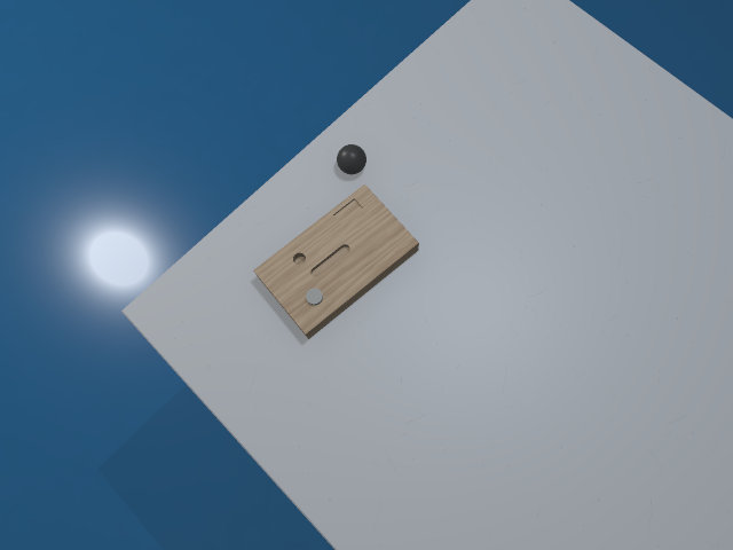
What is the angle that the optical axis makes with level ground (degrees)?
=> 72°
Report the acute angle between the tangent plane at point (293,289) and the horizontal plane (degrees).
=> 0°
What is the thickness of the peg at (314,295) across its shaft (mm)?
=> 22 millimeters
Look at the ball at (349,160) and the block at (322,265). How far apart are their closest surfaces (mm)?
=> 26 millimeters
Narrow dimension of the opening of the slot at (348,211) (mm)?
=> 19 millimeters
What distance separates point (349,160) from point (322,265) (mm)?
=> 153 millimeters
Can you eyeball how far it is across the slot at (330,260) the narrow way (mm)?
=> 14 millimeters
